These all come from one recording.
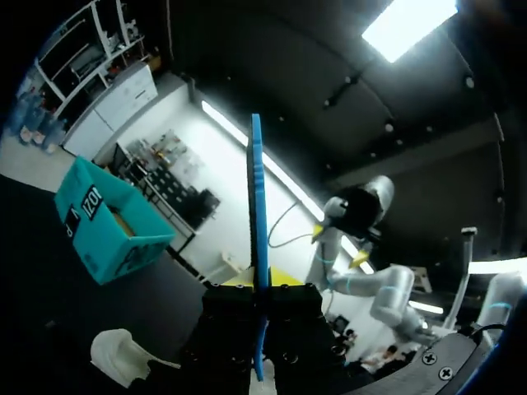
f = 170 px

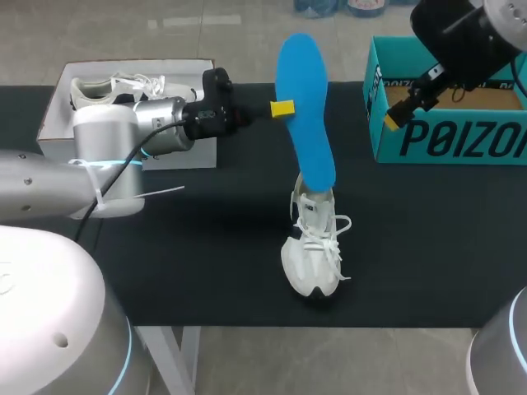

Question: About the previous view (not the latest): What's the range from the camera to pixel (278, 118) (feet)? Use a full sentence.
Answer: The distance from the camera to pixel (278, 118) is 10.3 feet.

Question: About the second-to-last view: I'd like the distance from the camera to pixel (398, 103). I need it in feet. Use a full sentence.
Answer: Pixel (398, 103) sits 4.3 feet from the camera.

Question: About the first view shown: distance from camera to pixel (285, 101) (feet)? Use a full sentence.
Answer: The scene depth at pixel (285, 101) is 8.8 feet.

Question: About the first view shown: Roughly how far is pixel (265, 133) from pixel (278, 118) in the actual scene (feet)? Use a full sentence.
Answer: From pixel (265, 133) to pixel (278, 118) it is 1.4 feet.

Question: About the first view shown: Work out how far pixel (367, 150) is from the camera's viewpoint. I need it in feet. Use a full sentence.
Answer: The image puts pixel (367, 150) at a depth of 7.4 feet.

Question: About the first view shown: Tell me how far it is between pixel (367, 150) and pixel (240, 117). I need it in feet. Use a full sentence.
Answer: The actual distance between pixel (367, 150) and pixel (240, 117) is close to 7.8 feet.

